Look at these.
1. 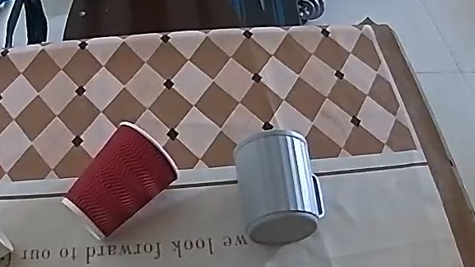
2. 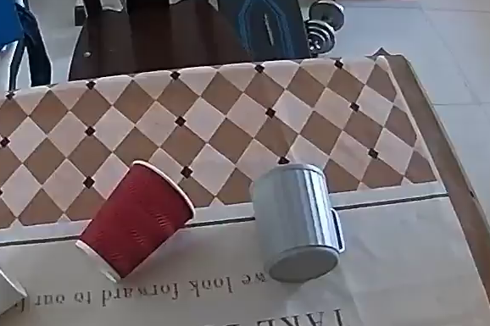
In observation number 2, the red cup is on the left.
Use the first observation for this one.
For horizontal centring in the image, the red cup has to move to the right.
